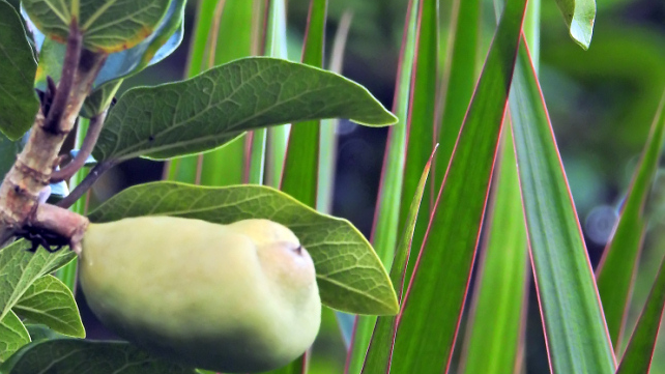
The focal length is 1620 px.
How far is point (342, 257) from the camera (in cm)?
42.8
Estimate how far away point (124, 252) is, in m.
0.381
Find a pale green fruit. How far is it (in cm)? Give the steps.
Position in the image: (204, 290)
Endpoints: (80, 263), (320, 315)
Span in the image = √((320 − 80)² + (315 − 263)²) = 246 px
Real span ≈ 5.7 cm
Depth = focal length × real span ÷ span in the image = 1620 × 5.7 ÷ 246 = 37.5 cm
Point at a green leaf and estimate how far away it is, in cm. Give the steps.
Position in the image: (310, 225)
Endpoints: (127, 188), (393, 289)
Span in the image = √((393 − 127)² + (289 − 188)²) = 285 px
Real span ≈ 7.4 cm
Depth = focal length × real span ÷ span in the image = 1620 × 7.4 ÷ 285 = 42.1 cm
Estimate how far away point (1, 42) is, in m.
0.480
